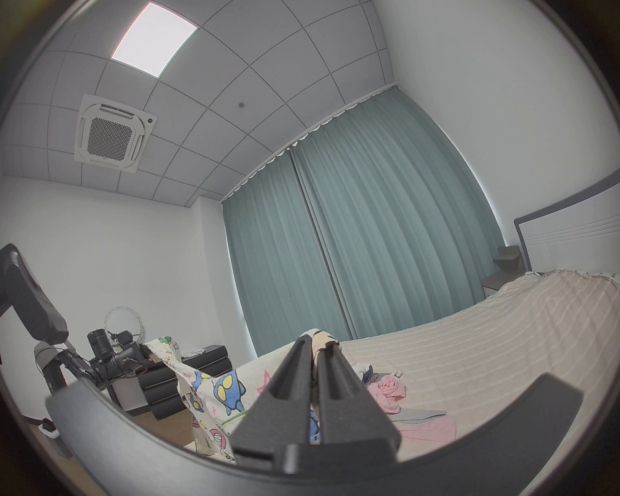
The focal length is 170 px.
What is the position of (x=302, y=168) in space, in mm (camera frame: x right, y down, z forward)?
(-95, -1036, 2031)

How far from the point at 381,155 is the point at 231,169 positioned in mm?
2091

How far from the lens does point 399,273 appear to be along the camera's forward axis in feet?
4.712

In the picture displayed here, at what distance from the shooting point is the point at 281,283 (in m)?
2.082

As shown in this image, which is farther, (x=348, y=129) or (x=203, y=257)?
(x=203, y=257)

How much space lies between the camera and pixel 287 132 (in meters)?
1.952

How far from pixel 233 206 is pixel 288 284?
1691 mm

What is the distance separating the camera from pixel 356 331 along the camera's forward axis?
1587 mm

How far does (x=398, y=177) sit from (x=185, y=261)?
3095 millimetres

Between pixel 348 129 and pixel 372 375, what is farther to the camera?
pixel 348 129

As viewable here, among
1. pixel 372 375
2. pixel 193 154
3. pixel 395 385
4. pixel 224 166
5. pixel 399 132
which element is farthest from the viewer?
pixel 224 166

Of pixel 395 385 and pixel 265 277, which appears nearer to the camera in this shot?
pixel 395 385

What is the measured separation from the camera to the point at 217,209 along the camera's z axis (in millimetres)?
2726

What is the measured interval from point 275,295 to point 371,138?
2.253 m

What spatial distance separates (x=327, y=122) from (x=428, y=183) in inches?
58.82

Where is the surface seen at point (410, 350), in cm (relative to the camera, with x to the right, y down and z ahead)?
(61.3, 61.8, 82.2)

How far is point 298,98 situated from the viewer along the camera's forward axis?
1.510 meters

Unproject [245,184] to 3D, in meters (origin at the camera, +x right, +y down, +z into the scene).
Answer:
(-1.067, -1.053, 2.571)

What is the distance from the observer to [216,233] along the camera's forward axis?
253.7 centimetres

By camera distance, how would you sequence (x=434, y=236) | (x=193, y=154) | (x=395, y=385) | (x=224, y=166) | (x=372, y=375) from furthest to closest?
(x=224, y=166), (x=193, y=154), (x=434, y=236), (x=372, y=375), (x=395, y=385)

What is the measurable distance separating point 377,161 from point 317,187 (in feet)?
2.432

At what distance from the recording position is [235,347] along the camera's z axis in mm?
2025

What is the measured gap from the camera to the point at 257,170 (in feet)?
7.944
